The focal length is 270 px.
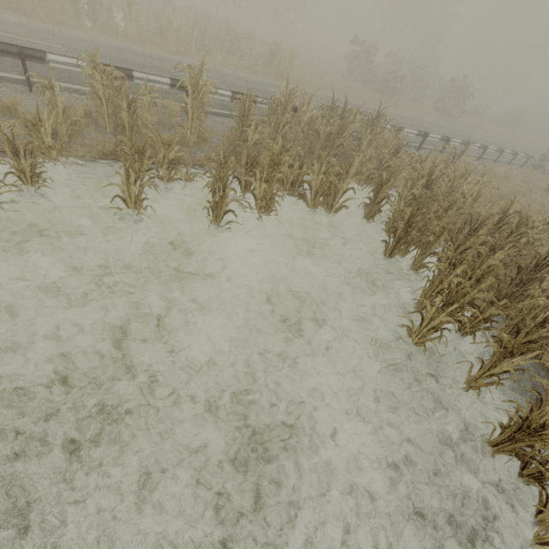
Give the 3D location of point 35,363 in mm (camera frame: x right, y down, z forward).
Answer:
(-3172, 1179, 3645)

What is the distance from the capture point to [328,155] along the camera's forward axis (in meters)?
9.23

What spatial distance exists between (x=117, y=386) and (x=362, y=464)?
3.46 metres

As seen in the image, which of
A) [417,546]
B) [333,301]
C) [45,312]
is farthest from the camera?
[333,301]

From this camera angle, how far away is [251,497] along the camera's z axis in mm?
3238

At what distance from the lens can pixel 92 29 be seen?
1404 centimetres

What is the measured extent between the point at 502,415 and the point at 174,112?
10.2 m

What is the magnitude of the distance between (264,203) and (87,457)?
199 inches

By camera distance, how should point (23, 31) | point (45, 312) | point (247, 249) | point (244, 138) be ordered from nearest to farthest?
point (45, 312) → point (247, 249) → point (244, 138) → point (23, 31)

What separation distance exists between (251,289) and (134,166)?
11.5ft

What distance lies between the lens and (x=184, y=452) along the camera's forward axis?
134 inches

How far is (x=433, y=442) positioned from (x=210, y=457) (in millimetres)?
3228

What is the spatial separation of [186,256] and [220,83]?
10534 mm

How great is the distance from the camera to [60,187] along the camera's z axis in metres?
6.02

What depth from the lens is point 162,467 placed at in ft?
10.7

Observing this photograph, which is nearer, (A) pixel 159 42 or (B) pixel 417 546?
(B) pixel 417 546

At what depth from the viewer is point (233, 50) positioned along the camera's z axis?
1875cm

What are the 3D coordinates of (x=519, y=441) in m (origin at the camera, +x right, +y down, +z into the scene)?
(3.23, 2.20, 3.62)

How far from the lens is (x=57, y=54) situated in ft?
23.7

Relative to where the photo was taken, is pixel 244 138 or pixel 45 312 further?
pixel 244 138

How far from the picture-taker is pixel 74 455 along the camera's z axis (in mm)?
3111

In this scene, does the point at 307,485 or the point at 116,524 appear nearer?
the point at 116,524
